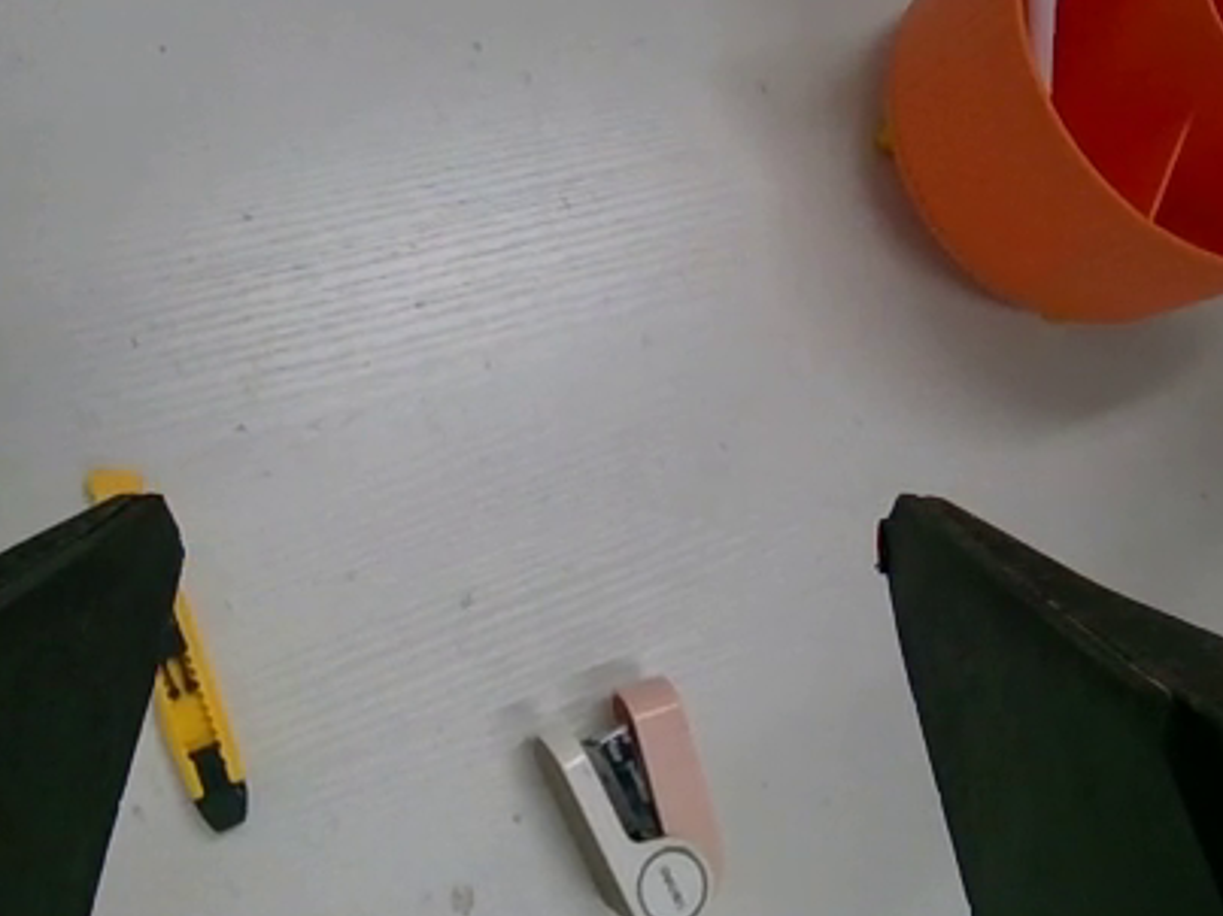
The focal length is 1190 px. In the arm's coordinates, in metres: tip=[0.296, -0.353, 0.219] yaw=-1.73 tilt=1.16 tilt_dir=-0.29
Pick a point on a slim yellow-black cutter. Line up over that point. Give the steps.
Slim yellow-black cutter: at (207, 753)
Going straight down, the gripper lands at: (348, 615)
Offset right in the picture ≈ -0.037 m
Offset up in the picture ≈ -0.037 m
Picture right, in the arm's axes = (cos(yaw), sin(yaw)) = (cos(-1.73), sin(-1.73)) = (-0.159, -0.987)
Picture up, in the arm's axes = (-sin(yaw), cos(yaw)) = (0.987, -0.159)
Move = offset right × picture right + offset up × picture up = -0.037 × (-0.159, -0.987) + (-0.037) × (0.987, -0.159) = (-0.031, 0.042) m
New position = tip + move = (0.296, -0.353) + (-0.031, 0.042) = (0.265, -0.311) m
Distance to move = √((-0.031)² + 0.042²) = 0.052 m
Lined up to begin with (within 0.02 m)? 0.052 ≥ 0.02, so no
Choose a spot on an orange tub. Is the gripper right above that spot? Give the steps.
Orange tub: at (1218, 144)
Going straight down, the gripper lands at: (348, 615)
Offset right in the picture ≈ 0.242 m
Offset up in the picture ≈ 0.137 m
Picture right, in the arm's axes = (cos(yaw), sin(yaw)) = (cos(-1.73), sin(-1.73)) = (-0.159, -0.987)
Picture up, in the arm's axes = (-sin(yaw), cos(yaw)) = (0.987, -0.159)
Move = offset right × picture right + offset up × picture up = 0.242 × (-0.159, -0.987) + 0.137 × (0.987, -0.159) = (0.097, -0.261) m
New position = tip + move = (0.296, -0.353) + (0.097, -0.261) = (0.393, -0.614) m
Distance to move = √(0.097² + (-0.261)²) = 0.278 m
Lined up (within 0.02 m)? 0.278 ≥ 0.02, so no
